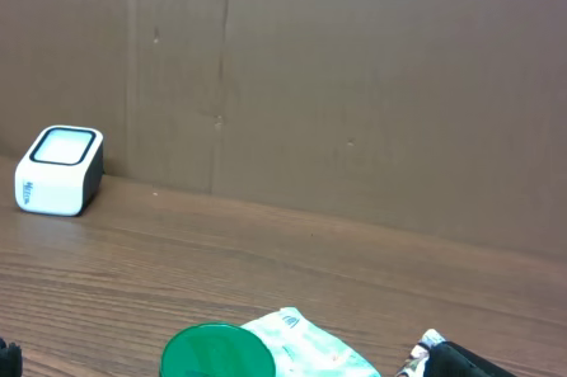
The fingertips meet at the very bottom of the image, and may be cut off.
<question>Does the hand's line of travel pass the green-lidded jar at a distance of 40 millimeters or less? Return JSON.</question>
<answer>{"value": false}</answer>
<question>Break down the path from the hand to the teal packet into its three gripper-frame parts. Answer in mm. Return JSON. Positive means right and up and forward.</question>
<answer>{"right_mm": 69, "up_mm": -162, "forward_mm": 153}</answer>
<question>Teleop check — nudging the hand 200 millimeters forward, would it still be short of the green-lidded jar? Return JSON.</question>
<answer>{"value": false}</answer>
